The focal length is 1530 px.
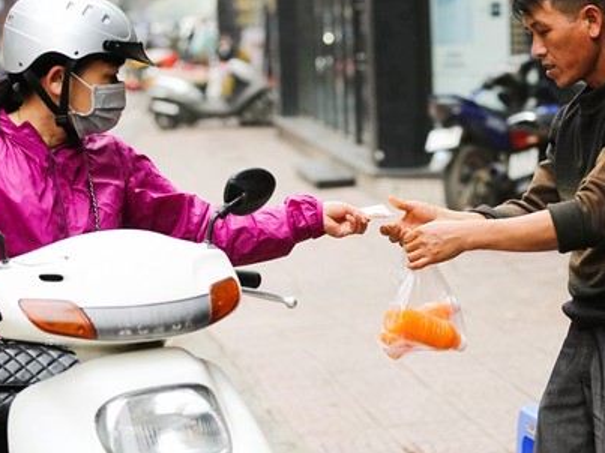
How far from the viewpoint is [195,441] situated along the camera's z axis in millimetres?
2869

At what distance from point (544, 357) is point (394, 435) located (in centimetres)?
161

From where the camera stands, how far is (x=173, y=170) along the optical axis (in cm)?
1907

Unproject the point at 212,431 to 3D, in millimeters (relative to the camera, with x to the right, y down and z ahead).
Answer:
(-169, 386, 2897)

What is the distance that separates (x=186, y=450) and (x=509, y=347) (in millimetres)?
5439

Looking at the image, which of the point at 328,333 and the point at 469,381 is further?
the point at 328,333

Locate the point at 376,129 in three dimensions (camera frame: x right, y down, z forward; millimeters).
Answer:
(713, -939, 14841)

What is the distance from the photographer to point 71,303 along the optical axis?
9.38 feet

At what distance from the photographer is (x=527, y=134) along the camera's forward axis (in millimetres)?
11040

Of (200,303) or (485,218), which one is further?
(485,218)

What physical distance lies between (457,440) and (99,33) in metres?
3.41

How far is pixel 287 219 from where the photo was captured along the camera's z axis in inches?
143

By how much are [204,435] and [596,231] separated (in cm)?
95

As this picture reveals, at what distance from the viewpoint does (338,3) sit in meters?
19.5

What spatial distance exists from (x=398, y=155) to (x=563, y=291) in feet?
17.6

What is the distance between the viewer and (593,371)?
137 inches

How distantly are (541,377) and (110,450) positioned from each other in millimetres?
4812

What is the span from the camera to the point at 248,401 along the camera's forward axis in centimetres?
725

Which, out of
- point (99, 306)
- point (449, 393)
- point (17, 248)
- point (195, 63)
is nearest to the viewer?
point (99, 306)

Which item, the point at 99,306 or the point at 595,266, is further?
the point at 595,266

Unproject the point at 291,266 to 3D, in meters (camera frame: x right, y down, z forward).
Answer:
(-0.08, 0.29, 11.28)

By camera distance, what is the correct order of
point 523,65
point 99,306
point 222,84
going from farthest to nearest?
1. point 222,84
2. point 523,65
3. point 99,306

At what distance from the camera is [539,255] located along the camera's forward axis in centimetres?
1136
